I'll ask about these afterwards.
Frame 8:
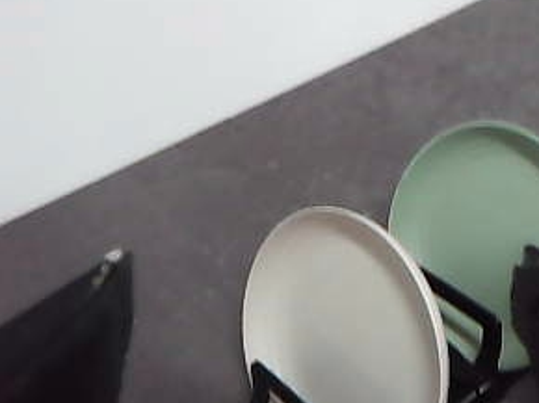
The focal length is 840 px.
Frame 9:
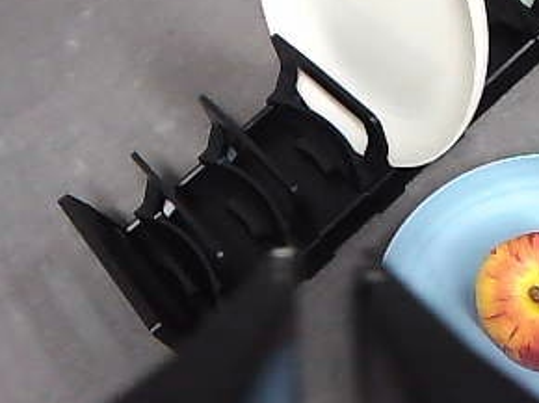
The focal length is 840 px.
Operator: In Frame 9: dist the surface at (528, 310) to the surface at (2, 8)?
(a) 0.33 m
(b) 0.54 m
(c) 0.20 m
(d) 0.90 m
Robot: b
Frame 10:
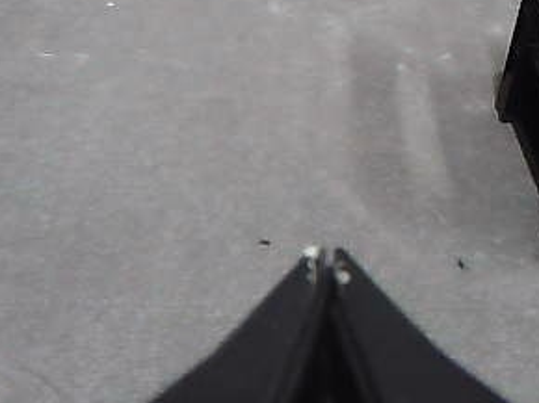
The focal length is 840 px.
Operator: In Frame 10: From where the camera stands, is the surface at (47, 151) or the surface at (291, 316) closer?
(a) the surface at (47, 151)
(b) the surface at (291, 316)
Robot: b
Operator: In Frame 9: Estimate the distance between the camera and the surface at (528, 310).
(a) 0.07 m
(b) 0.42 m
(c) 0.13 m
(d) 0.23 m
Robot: b
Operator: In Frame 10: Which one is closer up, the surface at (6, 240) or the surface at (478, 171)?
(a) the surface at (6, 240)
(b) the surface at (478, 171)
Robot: a
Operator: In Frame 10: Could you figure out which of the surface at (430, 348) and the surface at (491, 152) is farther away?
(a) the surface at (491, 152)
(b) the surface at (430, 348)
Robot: a
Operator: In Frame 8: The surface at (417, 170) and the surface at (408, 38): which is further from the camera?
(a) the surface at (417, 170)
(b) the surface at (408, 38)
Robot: b
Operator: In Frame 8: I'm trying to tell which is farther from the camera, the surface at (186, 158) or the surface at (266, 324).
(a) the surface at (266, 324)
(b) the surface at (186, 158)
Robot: b
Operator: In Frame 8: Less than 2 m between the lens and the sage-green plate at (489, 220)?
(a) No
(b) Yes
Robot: b
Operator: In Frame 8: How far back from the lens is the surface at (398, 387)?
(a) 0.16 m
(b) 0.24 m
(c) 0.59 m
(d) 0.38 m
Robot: c
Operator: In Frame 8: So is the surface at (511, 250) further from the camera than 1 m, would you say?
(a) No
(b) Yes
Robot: a
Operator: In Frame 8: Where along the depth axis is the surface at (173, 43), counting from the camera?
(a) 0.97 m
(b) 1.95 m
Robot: a
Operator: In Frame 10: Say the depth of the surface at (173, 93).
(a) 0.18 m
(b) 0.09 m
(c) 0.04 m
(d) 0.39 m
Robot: d
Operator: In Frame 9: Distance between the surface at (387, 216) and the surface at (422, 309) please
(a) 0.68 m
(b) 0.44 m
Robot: b
